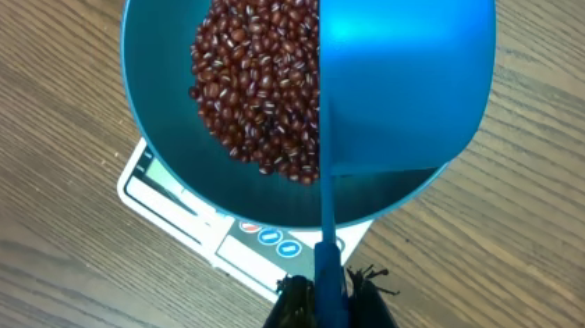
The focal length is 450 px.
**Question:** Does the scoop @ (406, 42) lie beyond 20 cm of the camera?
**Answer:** nope

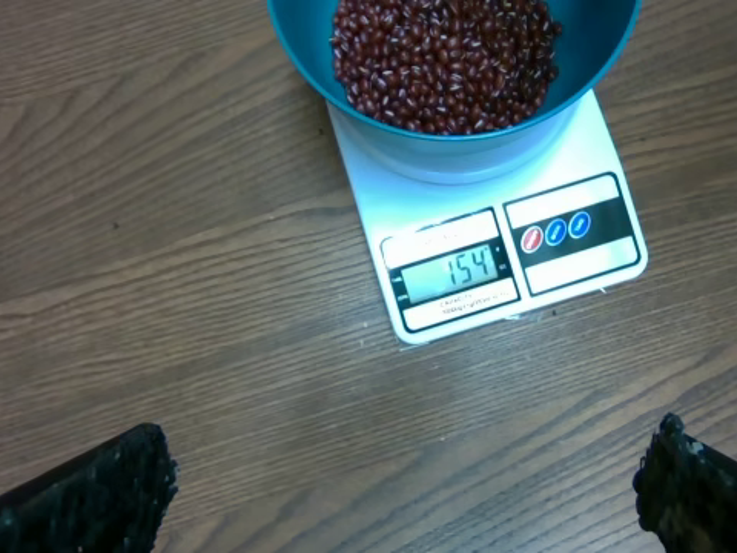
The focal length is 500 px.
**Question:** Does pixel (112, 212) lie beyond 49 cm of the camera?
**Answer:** nope

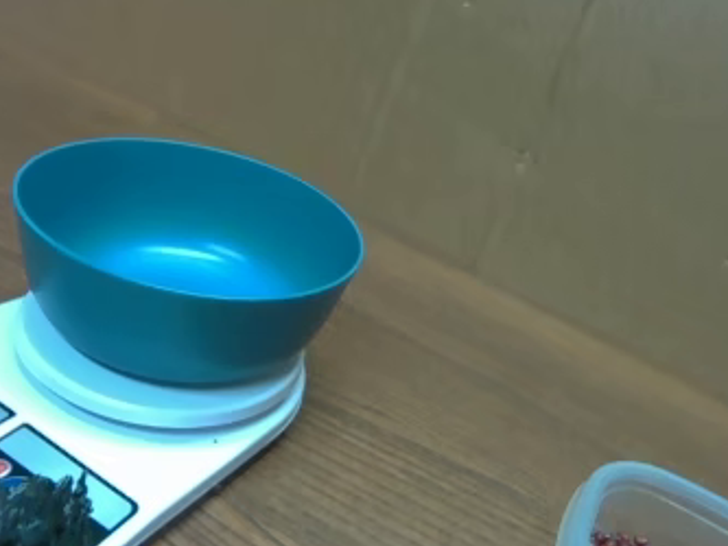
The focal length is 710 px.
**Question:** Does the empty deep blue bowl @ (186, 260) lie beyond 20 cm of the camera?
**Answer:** yep

